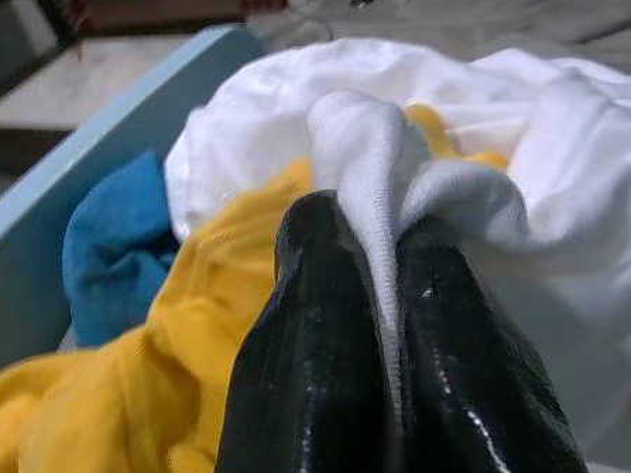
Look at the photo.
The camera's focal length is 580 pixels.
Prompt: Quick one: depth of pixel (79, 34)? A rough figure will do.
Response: Approximately 42 inches.

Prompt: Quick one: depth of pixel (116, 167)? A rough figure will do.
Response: Approximately 13 inches.

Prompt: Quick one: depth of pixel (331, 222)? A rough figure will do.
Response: Approximately 3 inches.

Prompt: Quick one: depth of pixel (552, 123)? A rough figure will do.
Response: Approximately 8 inches.

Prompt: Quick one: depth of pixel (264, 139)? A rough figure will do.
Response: Approximately 10 inches.

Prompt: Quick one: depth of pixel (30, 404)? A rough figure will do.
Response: Approximately 10 inches.

